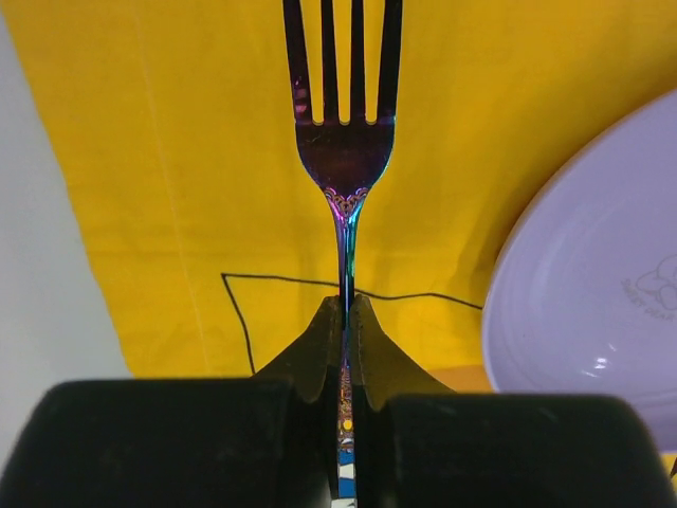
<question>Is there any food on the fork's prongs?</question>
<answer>No, the fork's prongs have no food on them.</answer>
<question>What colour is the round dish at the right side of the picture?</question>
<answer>Light purple</answer>
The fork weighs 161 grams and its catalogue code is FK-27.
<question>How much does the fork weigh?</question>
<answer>The fork weighs 161 grams.</answer>
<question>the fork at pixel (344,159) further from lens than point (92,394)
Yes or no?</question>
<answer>Yes</answer>
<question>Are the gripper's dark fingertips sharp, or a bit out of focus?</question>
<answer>A bit out of focus</answer>
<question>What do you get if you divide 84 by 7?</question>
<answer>12</answer>
